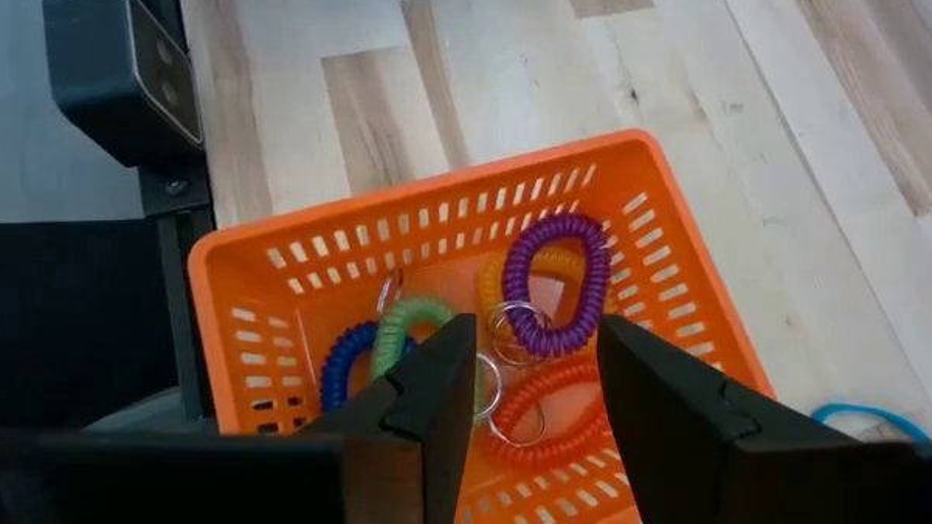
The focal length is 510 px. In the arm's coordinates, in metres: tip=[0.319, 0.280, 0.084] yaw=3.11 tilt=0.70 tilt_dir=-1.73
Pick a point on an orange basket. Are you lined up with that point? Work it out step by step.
Orange basket: pixel (461, 261)
Where the gripper would land if lowered vertically: (493, 371)
Gap right in the picture: about -0.013 m
Gap up in the picture: about 0.044 m
Picture right, in the arm's axes = (cos(yaw), sin(yaw)) = (cos(3.11), sin(3.11)) = (-1.000, 0.032)
Picture up, in the arm's axes = (-sin(yaw), cos(yaw)) = (-0.032, -1.000)
Move = gap right * picture right + gap up * picture up = -0.013 * (-1.000, 0.032) + 0.044 * (-0.032, -1.000) = (0.012, -0.044) m
Target = tip + move = (0.319, 0.280) + (0.012, -0.044) = (0.331, 0.236) m
Length of the move = sqrt(0.012^2 + (-0.044)^2) = 0.046 m
Lined up (within 0.02 m)? 0.046 >= 0.02, so no
